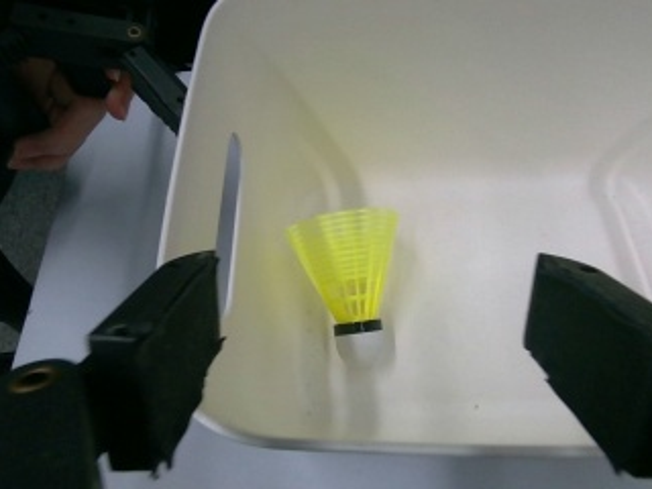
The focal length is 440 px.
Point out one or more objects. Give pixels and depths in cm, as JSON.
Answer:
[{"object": "white bin", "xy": [467, 100], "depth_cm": 25.2}, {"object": "yellow plastic shuttlecock", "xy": [353, 269], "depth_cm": 23.2}]

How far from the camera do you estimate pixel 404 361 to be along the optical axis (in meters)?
0.249

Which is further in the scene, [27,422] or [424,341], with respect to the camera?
[424,341]

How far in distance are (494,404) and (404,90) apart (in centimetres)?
17.8

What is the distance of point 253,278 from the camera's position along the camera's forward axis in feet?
0.669

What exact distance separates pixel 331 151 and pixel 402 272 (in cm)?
8.8

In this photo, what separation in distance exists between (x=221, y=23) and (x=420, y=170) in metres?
0.160

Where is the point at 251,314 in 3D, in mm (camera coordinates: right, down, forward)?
(-33, 31, 195)

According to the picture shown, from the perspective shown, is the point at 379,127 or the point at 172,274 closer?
the point at 172,274

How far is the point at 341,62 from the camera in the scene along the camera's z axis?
230 millimetres

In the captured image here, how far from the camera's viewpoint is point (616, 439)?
0.074 m

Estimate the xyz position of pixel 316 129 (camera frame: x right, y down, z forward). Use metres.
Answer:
(-0.005, -0.068, 0.263)

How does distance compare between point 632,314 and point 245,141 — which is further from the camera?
point 245,141

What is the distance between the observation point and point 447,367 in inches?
9.68

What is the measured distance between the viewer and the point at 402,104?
25.5cm

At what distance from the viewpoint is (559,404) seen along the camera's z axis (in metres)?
0.232

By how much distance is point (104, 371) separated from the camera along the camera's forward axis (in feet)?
0.218

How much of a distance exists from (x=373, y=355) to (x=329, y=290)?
43 millimetres
